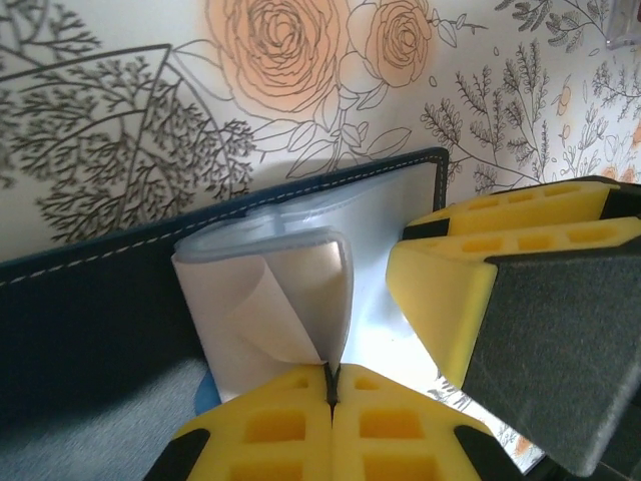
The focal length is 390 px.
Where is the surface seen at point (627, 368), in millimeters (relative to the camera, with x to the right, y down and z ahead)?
(64, 27, 81)

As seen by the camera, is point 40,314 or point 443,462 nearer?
point 443,462

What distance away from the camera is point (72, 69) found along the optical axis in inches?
2.88

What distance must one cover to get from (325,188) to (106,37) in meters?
0.063

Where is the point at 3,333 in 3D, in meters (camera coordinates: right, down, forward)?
(-0.062, 0.018, 0.074)

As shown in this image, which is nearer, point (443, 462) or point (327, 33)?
point (443, 462)

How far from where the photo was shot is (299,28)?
98 mm

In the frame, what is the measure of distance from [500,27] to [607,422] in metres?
0.135

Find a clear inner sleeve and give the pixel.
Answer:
[251,225]

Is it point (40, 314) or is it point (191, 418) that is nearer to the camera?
point (40, 314)

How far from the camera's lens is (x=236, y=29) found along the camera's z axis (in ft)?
0.292

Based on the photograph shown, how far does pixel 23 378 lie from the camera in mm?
78

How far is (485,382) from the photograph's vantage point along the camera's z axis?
0.096 metres

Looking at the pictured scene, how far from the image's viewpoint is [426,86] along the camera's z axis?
0.131m

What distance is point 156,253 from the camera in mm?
89

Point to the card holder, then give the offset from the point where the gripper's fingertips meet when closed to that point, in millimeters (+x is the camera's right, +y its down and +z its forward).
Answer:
[91,321], offset (-52, -17, -10)

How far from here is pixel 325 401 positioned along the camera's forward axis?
0.072 metres

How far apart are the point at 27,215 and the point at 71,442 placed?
0.173ft

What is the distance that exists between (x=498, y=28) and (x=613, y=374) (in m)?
0.125
